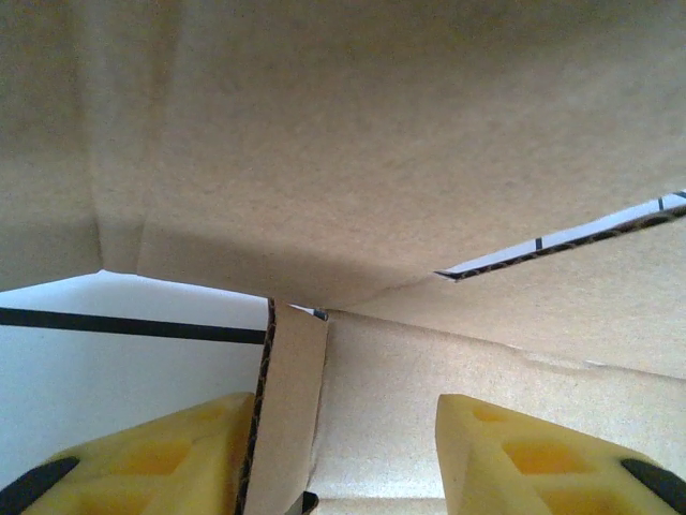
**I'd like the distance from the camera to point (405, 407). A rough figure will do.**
13 centimeters

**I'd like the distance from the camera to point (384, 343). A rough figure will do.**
13 centimeters

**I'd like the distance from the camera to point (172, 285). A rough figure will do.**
11 centimeters

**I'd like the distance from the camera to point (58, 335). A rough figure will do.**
10 centimeters

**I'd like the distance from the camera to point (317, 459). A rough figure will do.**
12 centimeters

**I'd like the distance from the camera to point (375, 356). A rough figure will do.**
13 centimeters

